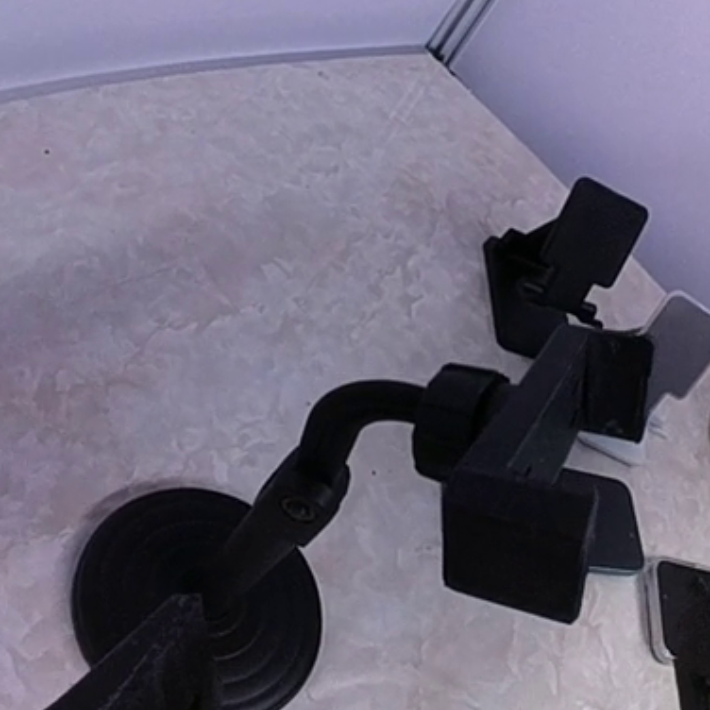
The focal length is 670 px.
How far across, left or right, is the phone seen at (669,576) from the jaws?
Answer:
15.5 cm right
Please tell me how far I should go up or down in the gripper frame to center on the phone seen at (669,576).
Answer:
25.7 cm down
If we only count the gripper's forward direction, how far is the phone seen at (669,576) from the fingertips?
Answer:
21.8 cm
